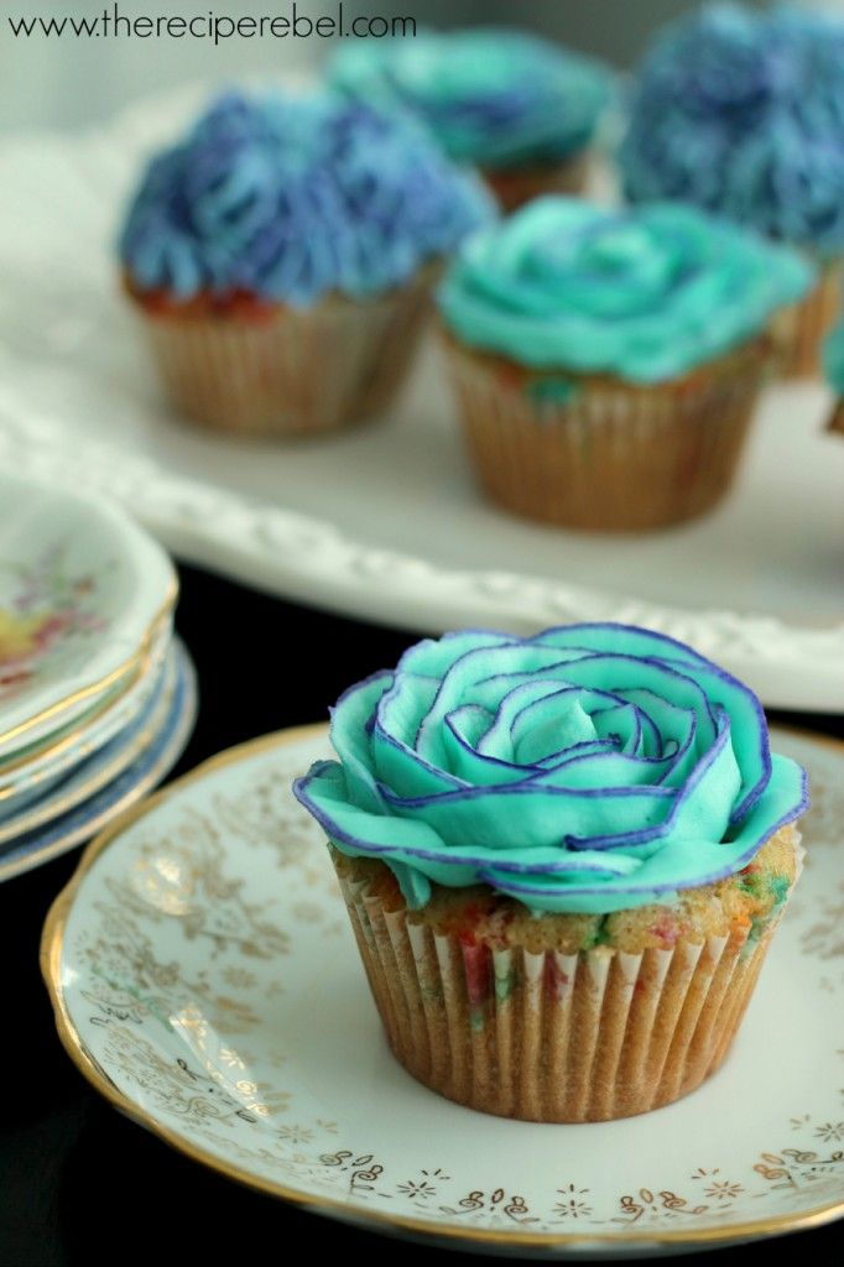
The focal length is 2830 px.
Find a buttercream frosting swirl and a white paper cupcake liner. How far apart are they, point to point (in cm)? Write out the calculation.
Buttercream frosting swirl: at (552, 770), depth ≈ 37.5 cm
White paper cupcake liner: at (552, 1015), depth ≈ 38.8 cm
Offset in the image plane ≈ 3.4 cm
Depth offset = 38.8 - 37.5 = 1.3 cm
Straight-line distance = sqrt(offset in the image plane^2 + depth offset^2) = sqrt(3.4^2 + 1.3^2) = 3.6 cm
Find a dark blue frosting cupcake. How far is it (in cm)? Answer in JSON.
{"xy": [296, 204], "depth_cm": 63.0}
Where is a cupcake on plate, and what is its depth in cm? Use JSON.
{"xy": [561, 864], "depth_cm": 36.9}
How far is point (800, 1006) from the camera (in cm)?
41.4
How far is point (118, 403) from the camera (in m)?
0.678
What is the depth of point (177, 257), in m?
0.636
